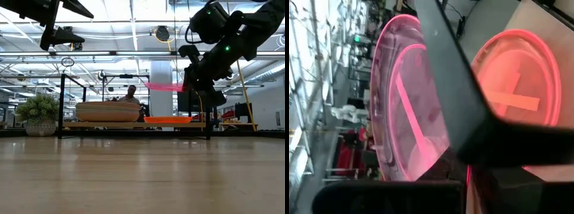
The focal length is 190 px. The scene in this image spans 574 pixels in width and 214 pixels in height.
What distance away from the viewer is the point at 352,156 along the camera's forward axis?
12.685 feet

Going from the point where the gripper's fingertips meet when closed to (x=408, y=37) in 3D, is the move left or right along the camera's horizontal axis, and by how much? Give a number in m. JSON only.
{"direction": "left", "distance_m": 0.037}

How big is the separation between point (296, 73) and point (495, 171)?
183.59 inches

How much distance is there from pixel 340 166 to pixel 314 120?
4.049 feet

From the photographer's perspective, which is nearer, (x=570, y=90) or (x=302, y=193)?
(x=570, y=90)

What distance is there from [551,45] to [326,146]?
4851 mm

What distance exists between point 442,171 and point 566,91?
5.64 inches

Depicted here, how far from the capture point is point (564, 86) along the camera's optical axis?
152mm

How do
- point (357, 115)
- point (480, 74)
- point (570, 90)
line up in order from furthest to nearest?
point (357, 115)
point (480, 74)
point (570, 90)

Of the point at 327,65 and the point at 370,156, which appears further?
the point at 327,65

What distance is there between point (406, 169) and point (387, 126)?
0.05 metres

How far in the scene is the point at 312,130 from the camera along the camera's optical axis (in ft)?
14.03

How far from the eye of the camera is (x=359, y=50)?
14.662ft

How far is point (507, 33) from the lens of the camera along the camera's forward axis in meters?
0.20

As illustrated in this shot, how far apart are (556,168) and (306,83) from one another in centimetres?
475.6

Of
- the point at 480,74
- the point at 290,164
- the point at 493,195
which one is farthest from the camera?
the point at 290,164

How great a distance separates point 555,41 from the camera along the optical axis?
0.17 m

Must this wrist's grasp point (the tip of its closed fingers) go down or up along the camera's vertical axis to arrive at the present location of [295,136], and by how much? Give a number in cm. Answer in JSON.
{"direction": "down", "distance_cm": 56.0}

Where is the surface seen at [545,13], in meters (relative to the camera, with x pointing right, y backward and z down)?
(0.112, -0.178, -0.092)

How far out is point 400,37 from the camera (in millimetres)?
159

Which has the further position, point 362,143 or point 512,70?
point 362,143

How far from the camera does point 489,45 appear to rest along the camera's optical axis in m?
0.23

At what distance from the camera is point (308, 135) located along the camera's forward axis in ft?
13.81

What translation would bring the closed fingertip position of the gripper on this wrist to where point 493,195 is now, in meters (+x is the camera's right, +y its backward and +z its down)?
(0.001, 0.047, 0.009)

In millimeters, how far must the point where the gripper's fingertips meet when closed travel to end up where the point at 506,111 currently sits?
124

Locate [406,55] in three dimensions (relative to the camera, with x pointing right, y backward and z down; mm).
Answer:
(-20, -161, -42)

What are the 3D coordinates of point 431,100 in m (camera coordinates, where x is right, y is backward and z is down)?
(0.000, -0.147, -0.005)
